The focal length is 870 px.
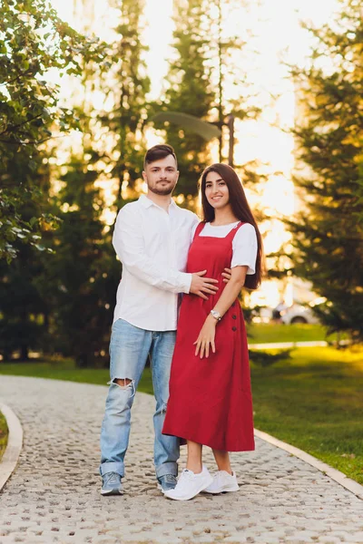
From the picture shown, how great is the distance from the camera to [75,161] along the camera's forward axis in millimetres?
24734

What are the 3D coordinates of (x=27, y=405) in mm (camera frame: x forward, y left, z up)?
(11766, 2072, -1803)

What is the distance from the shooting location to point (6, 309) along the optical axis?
28.7m

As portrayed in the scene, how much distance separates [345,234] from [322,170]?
1.21 metres

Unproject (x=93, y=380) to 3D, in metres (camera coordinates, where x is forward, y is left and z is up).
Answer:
(18.27, 1.85, -2.27)

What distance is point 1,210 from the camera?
23.7 feet

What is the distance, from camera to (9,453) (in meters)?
7.29

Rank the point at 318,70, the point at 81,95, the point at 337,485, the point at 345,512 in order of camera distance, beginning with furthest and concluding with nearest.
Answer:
1. the point at 81,95
2. the point at 318,70
3. the point at 337,485
4. the point at 345,512

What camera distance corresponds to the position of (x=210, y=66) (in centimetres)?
2077

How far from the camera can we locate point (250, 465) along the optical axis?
6941 mm

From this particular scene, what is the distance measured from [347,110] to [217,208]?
9.96 metres

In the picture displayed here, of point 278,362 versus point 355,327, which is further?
point 278,362

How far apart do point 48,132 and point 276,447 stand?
349 cm

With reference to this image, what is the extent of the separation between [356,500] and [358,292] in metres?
10.8

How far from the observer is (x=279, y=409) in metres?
12.0

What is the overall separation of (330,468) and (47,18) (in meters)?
4.21

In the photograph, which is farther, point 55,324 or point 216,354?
point 55,324

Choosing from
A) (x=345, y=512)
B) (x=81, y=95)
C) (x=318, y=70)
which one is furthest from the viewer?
(x=81, y=95)

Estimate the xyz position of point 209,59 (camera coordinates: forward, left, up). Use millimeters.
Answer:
(20812, -660, 5071)

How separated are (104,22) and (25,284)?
29.2ft

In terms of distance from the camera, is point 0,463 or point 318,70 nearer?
point 0,463

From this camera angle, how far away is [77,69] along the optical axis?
7.27m

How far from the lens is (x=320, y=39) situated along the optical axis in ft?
49.6
